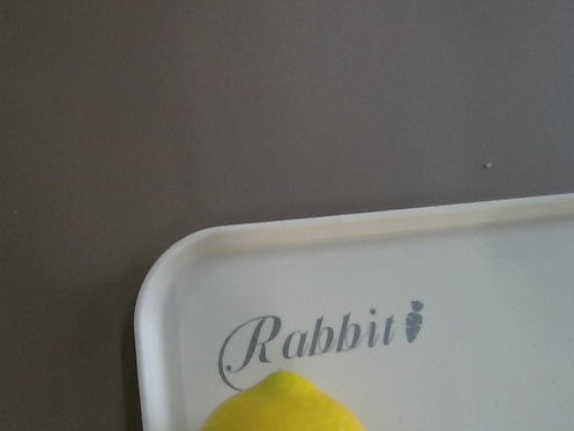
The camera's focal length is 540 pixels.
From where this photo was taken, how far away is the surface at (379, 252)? 0.230 meters.
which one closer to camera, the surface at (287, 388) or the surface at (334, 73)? The surface at (287, 388).
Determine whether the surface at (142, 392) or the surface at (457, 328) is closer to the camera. The surface at (142, 392).
